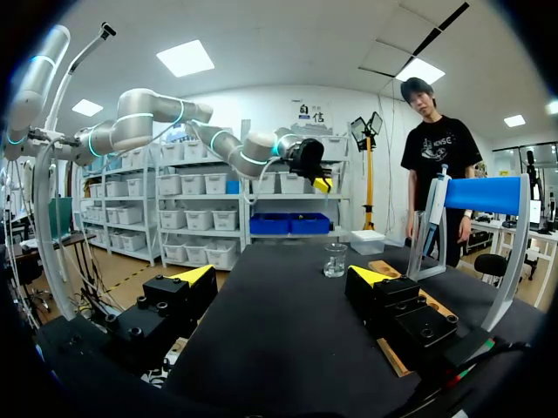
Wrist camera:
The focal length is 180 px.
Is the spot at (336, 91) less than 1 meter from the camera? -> no
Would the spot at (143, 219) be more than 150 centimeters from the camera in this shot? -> yes
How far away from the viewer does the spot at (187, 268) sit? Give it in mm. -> 2039 millimeters
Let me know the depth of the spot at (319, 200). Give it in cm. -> 249.0 centimeters
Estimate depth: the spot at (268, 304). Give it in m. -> 0.344 meters
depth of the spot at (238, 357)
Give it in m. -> 0.189 meters
